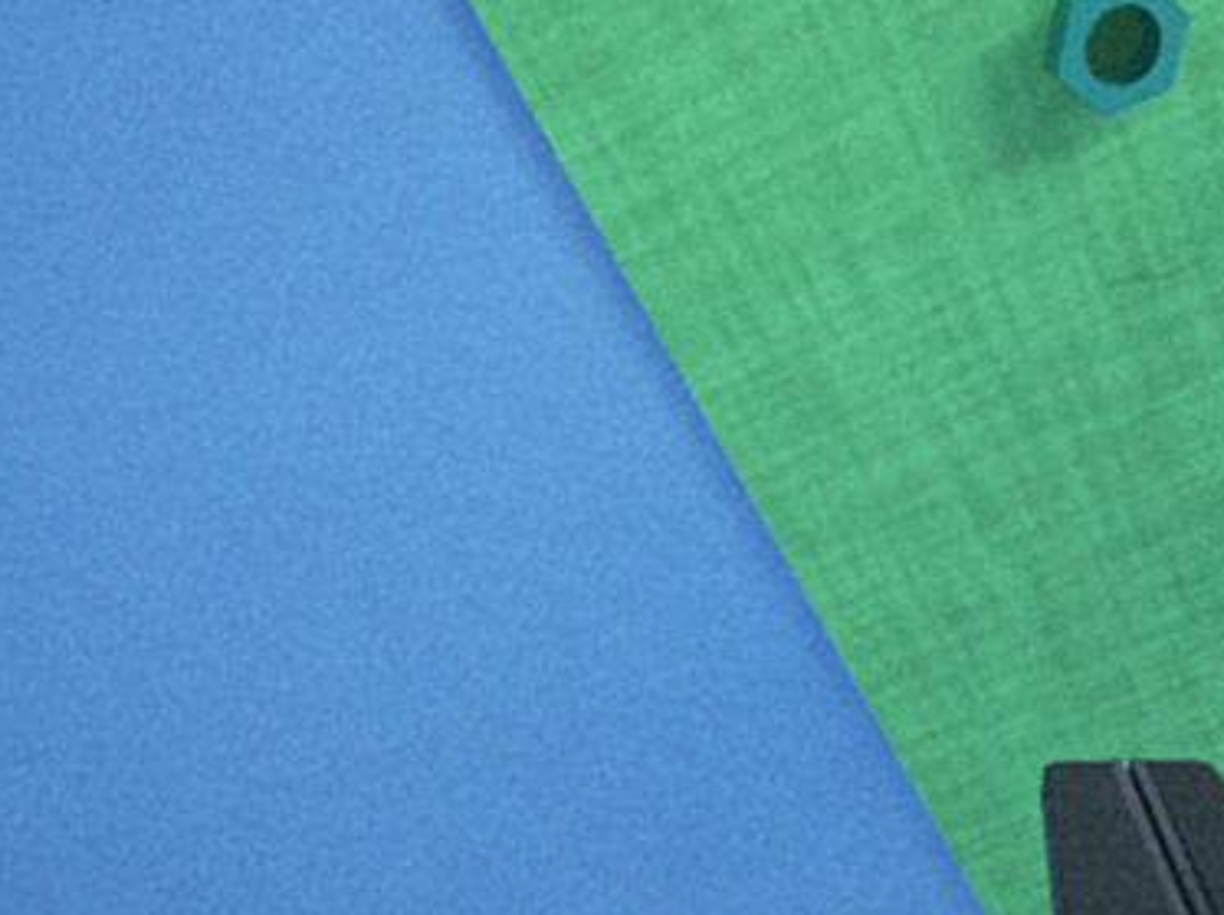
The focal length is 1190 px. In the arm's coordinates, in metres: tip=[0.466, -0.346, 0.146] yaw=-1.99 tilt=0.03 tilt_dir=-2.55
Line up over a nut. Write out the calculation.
Nut: pixel (1150, 54)
Spot straight below the gripper: (933, 353)
Error right in the picture ≈ 0.031 m
Error up in the picture ≈ 0.052 m
Picture right, in the arm's axes = (cos(yaw), sin(yaw)) = (cos(-1.99), sin(-1.99)) = (-0.407, -0.913)
Picture up, in the arm's axes = (-sin(yaw), cos(yaw)) = (0.913, -0.407)
Move = error right · picture right + error up · picture up = 0.031 · (-0.407, -0.913) + 0.052 · (0.913, -0.407) = (0.035, -0.049) m
Target = tip + move = (0.466, -0.346) + (0.035, -0.049) = (0.501, -0.395) m
Distance to move = √(0.035² + (-0.049)²) = 0.060 m
Lined up before the move (within 0.02 m)? 0.060 ≥ 0.02, so no
